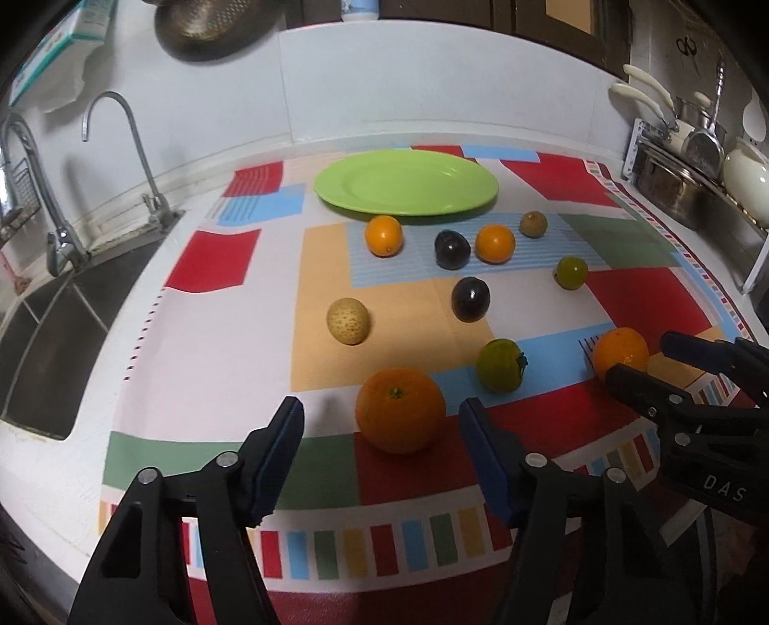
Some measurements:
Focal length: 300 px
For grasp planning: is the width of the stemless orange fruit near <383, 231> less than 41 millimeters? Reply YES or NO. YES
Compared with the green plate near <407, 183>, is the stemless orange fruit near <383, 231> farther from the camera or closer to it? closer
